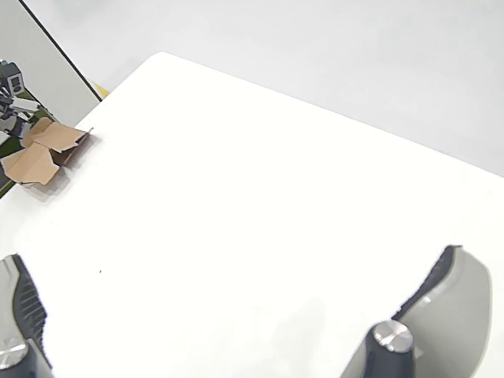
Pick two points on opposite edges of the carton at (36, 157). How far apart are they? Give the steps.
Real size ≈ 13.4 cm
Opposite edges: (15, 180), (67, 126)
Apparent size = sqrt((67 - 15)^2 + (180 - 126)^2) = 75 px
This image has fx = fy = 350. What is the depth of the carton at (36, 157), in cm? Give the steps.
Distance from the camera = focal length * real size / apparent size = 350 * 13.4 / 75 = 62.5 cm
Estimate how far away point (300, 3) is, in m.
1.80
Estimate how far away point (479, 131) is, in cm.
99.1
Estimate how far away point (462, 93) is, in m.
1.09
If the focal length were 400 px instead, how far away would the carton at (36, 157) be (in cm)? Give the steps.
Distance from the camera = focal length * real size / apparent size = 400 * 13.4 / 75 = 71.5 cm
